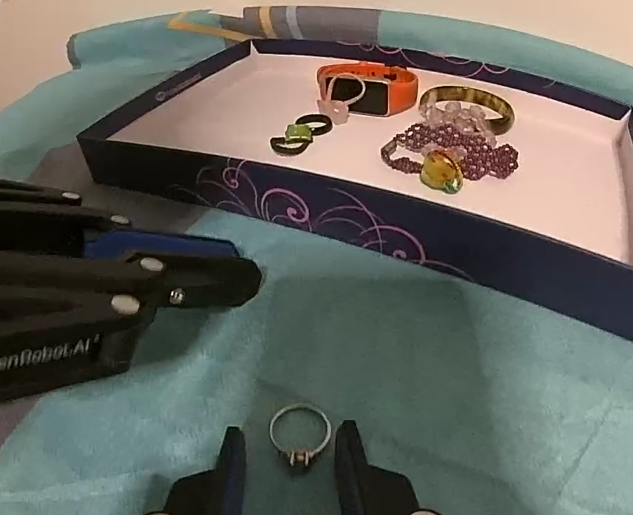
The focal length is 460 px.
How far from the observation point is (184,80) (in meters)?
0.301

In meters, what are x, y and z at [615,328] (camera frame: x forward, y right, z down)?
(0.144, 0.114, 0.022)

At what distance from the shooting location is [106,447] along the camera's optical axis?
12.5 cm

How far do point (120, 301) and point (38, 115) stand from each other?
39.3 cm

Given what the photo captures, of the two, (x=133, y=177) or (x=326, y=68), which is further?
(x=326, y=68)

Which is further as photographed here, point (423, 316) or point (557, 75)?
point (557, 75)

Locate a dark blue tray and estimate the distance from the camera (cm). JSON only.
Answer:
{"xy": [360, 230], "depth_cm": 18.1}

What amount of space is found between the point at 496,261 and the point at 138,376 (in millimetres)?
135

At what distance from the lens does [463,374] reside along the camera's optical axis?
0.139 m

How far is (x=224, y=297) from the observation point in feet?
0.511

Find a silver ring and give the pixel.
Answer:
[300,435]

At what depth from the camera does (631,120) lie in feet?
0.783

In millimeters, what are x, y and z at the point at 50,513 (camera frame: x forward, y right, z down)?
(106, -82, 76)

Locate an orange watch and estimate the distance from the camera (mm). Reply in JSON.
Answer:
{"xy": [371, 93], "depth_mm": 270}

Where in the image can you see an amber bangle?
(467, 104)

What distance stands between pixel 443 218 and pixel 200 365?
0.327ft

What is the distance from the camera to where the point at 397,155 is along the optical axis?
24.2 cm

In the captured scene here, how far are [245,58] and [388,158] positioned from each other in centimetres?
19.2

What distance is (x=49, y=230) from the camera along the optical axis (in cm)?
13.6

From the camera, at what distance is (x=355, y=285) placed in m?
0.172

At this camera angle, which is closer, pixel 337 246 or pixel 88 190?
pixel 337 246
